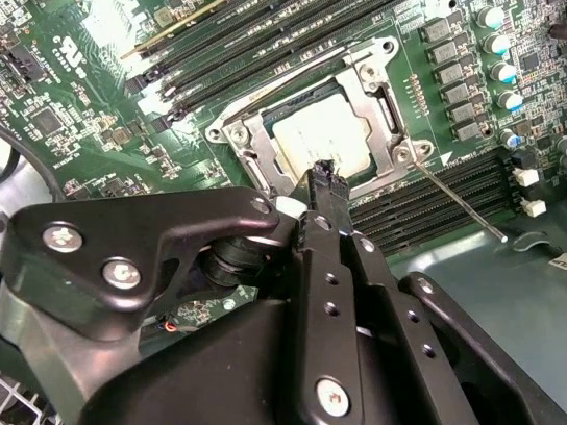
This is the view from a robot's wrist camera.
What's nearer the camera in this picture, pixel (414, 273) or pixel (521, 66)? Pixel (414, 273) is closest.
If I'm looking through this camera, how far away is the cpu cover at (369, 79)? About 193 mm.
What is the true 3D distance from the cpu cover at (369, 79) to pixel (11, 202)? Around 222 mm.
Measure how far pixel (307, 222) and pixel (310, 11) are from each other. My estimate is 110 mm.
